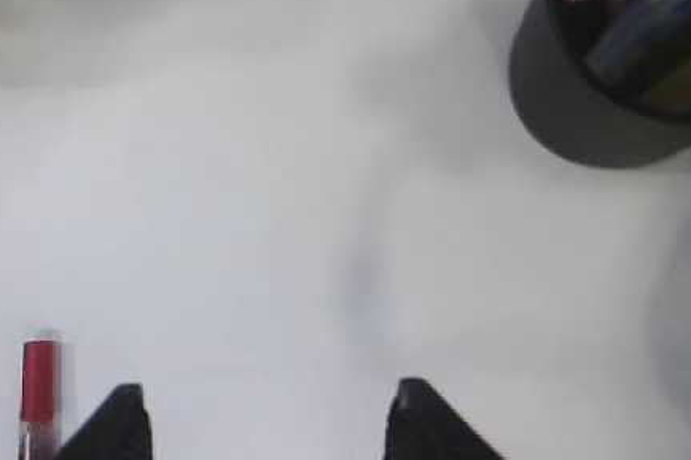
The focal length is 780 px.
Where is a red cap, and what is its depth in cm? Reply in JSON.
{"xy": [40, 360], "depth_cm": 33.5}
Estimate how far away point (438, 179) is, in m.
0.31
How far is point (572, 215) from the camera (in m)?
0.30
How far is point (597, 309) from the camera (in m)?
0.30
